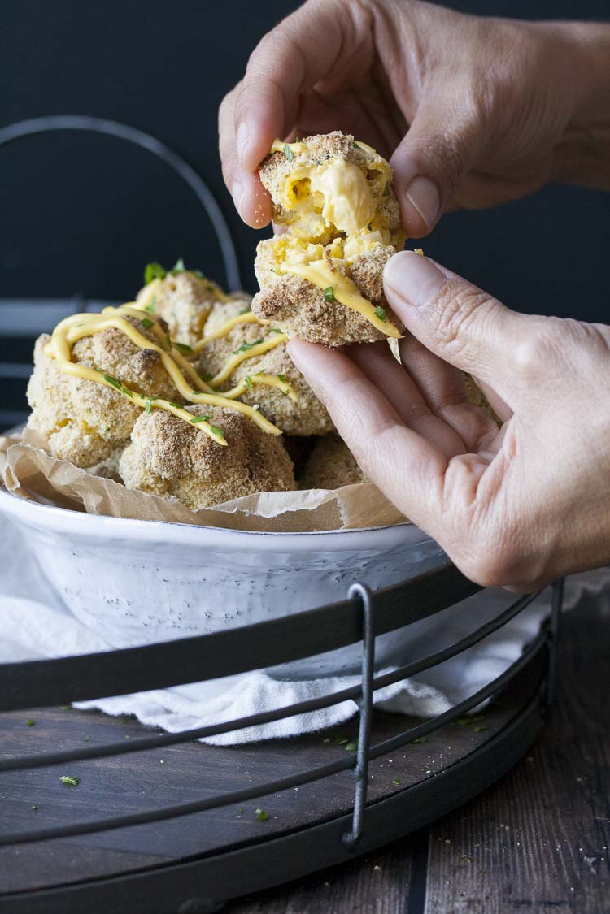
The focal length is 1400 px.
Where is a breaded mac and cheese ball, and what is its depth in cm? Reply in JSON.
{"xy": [329, 240], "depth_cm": 46.4}
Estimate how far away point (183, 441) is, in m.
0.459
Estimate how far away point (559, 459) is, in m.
0.388
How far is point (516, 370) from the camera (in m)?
0.396
